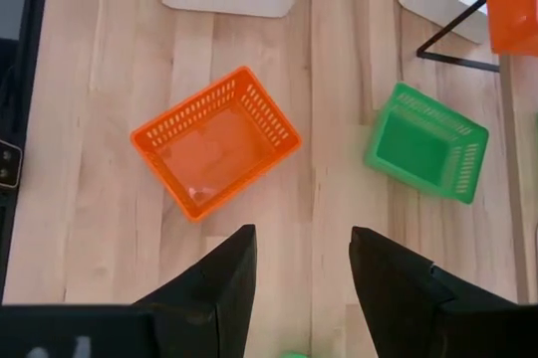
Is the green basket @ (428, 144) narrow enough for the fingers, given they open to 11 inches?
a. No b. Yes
b.
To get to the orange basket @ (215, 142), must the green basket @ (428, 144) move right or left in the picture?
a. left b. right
a.
